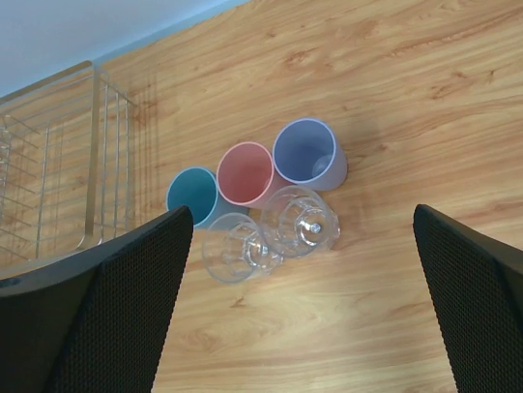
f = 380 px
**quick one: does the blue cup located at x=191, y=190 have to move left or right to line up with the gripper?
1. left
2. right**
2

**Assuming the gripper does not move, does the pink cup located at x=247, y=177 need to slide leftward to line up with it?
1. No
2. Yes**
1

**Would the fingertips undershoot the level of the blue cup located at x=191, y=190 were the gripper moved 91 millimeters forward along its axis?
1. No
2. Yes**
2

